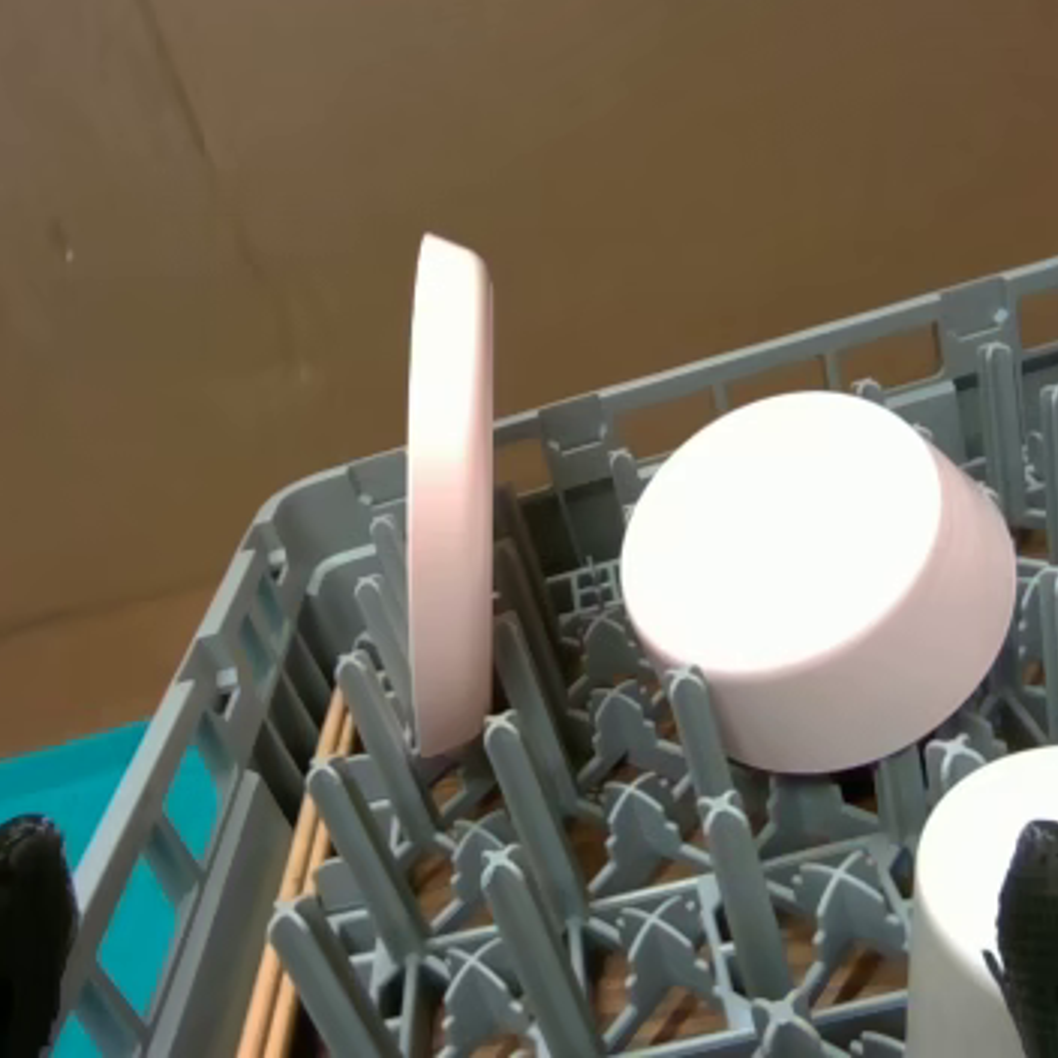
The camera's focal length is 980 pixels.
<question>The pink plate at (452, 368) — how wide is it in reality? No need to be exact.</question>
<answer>0.02 metres.</answer>
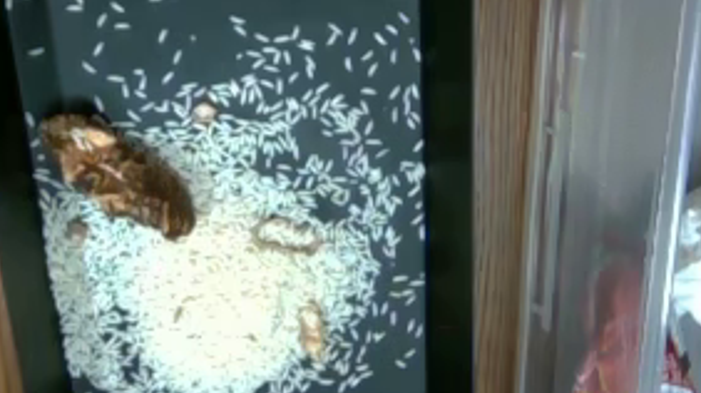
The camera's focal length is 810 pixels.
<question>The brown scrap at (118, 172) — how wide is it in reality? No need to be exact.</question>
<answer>0.03 metres.</answer>
